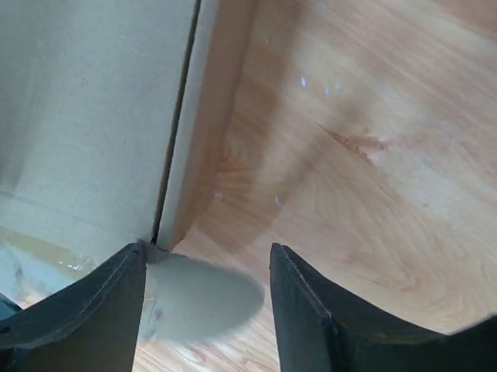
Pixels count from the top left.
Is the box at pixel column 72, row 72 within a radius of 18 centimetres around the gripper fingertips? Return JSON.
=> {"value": true}
